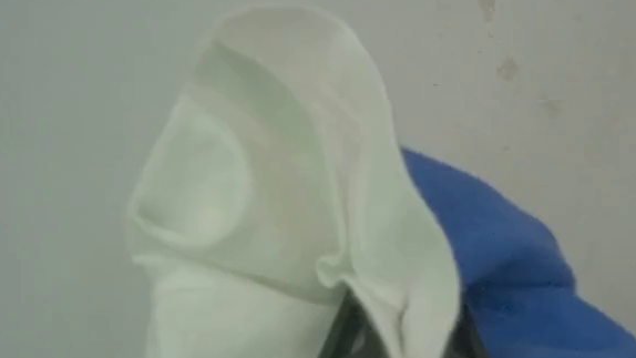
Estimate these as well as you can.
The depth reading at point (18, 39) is 385 millimetres.
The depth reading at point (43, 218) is 430 millimetres.
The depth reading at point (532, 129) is 407 millimetres.
